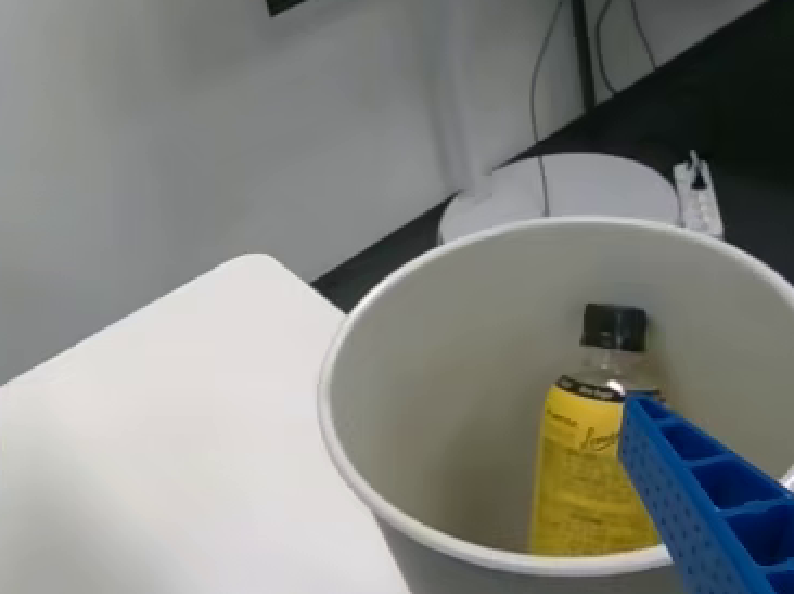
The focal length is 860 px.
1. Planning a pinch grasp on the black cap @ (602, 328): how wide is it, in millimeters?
20 millimeters
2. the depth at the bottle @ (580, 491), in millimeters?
407 millimeters
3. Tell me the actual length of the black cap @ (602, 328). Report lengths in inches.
1.1 inches
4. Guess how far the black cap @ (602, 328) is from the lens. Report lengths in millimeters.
424 millimeters
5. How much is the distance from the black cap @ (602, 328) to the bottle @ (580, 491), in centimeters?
7.9 centimeters
